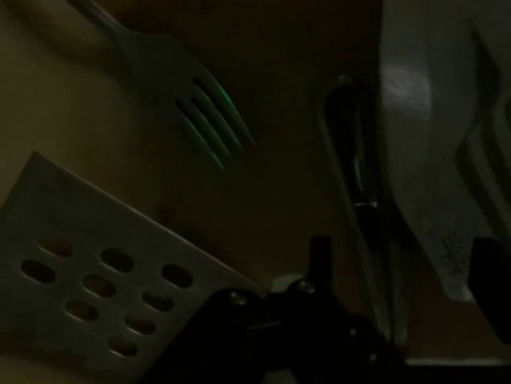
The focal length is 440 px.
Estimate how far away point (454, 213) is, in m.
0.170
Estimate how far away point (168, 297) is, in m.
0.214
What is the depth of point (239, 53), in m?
0.178
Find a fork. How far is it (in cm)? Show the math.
Position in the image: (174, 79)
Opposite edges: (141, 91), (185, 47)
Size in the image = √((185 − 141)² + (91 − 47)²) = 62 px
Actual size ≈ 2.7 cm
Depth = focal length × actual size / size in the image = 440 × 2.7 / 62 = 19.2 cm
